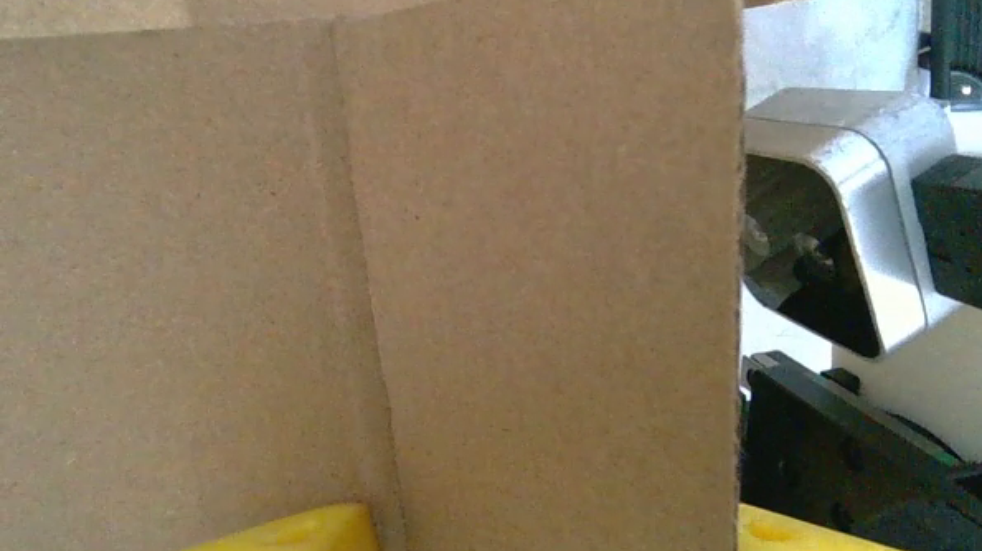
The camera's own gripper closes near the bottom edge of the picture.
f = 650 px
In the camera on the hand, the cardboard at [401, 263] is how much up or down from the gripper center line? From the hand camera's perspective, the cardboard at [401, 263] is offset from the gripper centerline by 41 mm up.
Looking at the image, does the cardboard at [401, 263] sit to the right of the end effector? No.
